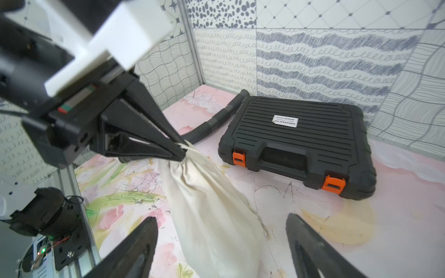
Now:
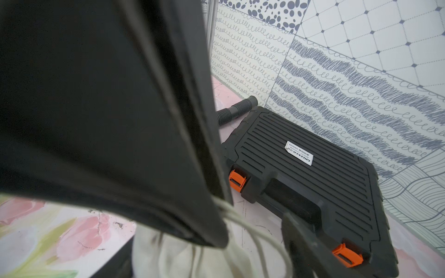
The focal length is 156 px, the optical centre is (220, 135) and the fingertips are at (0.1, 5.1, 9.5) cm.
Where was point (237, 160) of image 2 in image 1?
[234, 143]
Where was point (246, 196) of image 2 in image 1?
[251, 167]
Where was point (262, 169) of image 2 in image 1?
[255, 143]
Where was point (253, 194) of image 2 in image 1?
[255, 164]
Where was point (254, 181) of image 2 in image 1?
[250, 154]
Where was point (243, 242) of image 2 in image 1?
[255, 199]
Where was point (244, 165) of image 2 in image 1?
[241, 145]
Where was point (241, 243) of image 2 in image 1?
[254, 200]
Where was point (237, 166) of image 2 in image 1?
[235, 148]
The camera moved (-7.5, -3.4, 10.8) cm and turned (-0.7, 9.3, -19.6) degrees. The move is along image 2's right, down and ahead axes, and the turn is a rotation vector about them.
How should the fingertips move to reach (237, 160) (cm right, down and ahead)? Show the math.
In image 1: (234, 143)
Lens distortion: small
With the camera's turn undone = (234, 143) rotated by (0.7, -9.3, 19.6) degrees = (206, 141)
Parallax in x = 206 - 237 = -31 px
Pixels from centre = 206 - 220 = -14 px
Depth = (focal length · move right - pixels from centre · move ahead) / parallax = (156 · (-7.5) - (-14) · 10.8) / (-31) = (-1170 - (-151.2)) / (-31) = -1018.8 / (-31) = 32.9 cm
Right of the camera ≈ 3.6 cm
Down from the camera ≈ 4.8 cm
Offset = (right, down, depth) - fingertips = (3.6, 4.8, 32.9) - (0.1, 5.1, 9.5) = (3.5, -0.3, 23.4) cm
Would the fingertips close on that exact spot? no
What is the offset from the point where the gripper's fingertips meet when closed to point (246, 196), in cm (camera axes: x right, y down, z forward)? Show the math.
In image 1: (251, 167)
Lens distortion: small
With the camera's turn undone = (251, 167) rotated by (0.7, -9.3, 19.6) degrees = (214, 169)
Parallax in x = 214 - 246 = -32 px
Pixels from centre = 214 - 220 = -6 px
Depth = (focal length · move right - pixels from centre · move ahead) / parallax = (156 · (-7.5) - (-6) · 10.8) / (-32) = (-1170 - (-64.8)) / (-32) = -1105.2 / (-32) = 34.5 cm
Right of the camera ≈ 5.9 cm
Down from the camera ≈ 12.4 cm
Offset = (right, down, depth) - fingertips = (5.9, 12.4, 34.5) - (0.1, 5.1, 9.5) = (5.8, 7.3, 25.0) cm
Would the fingertips close on that exact spot? no
